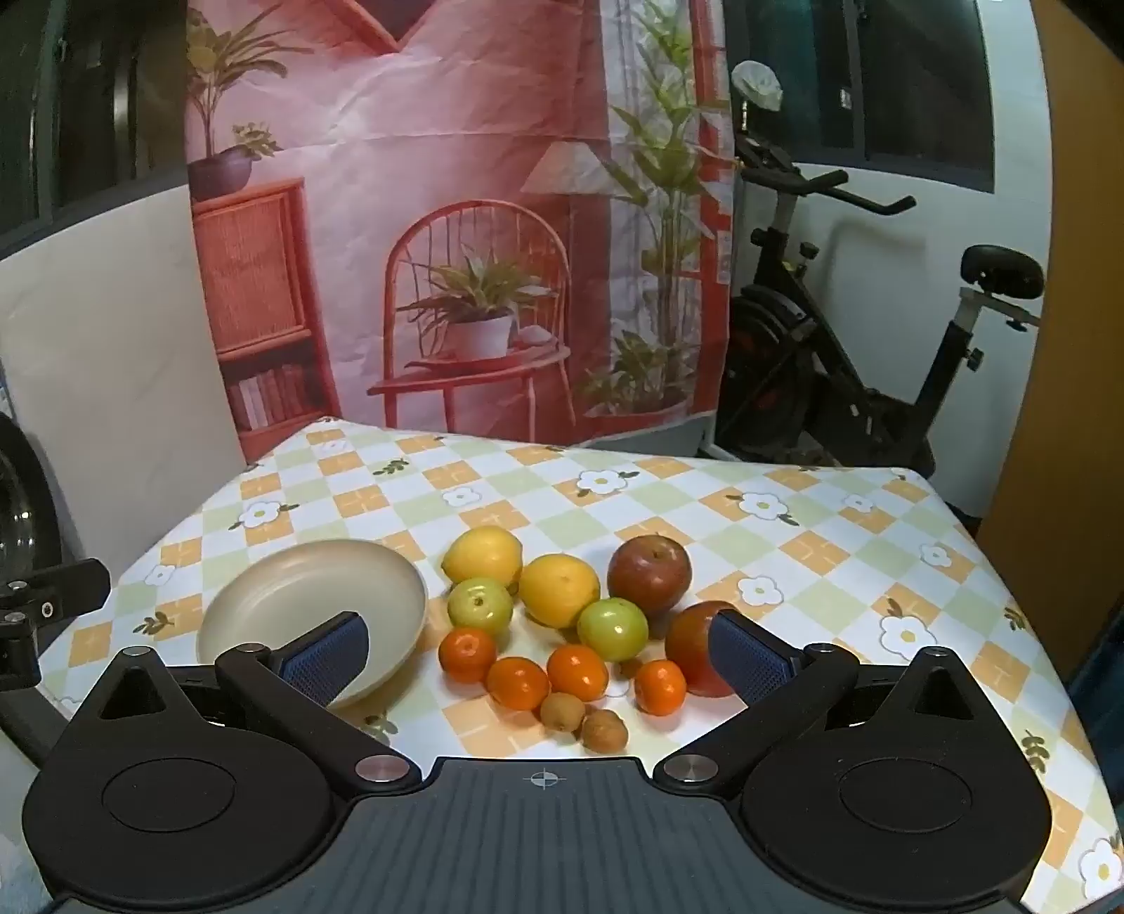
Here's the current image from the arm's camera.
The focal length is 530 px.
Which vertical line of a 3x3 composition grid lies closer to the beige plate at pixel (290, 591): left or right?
Left
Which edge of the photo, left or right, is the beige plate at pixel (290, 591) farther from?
Right
